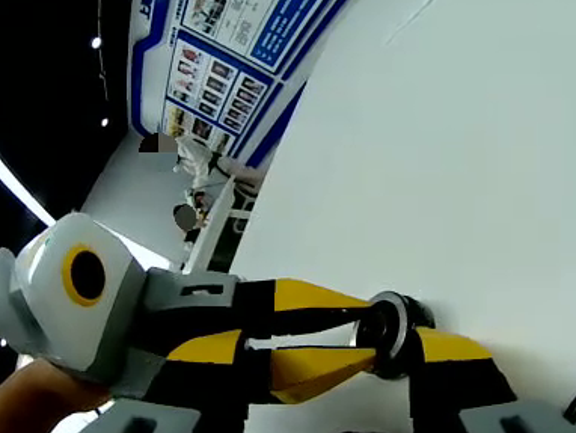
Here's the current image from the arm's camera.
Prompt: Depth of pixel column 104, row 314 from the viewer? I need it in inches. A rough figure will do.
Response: 5 in or so.

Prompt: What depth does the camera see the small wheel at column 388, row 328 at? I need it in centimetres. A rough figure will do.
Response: The depth is 13 cm.

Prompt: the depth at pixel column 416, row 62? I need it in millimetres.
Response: Somewhere near 271 mm.

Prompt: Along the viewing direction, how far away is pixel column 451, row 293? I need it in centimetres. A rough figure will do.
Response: It's roughly 13 cm from the lens.

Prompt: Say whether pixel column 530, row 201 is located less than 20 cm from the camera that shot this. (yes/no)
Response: yes

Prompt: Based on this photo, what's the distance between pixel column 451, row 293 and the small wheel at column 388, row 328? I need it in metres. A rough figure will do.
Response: They're about 0.03 m apart.

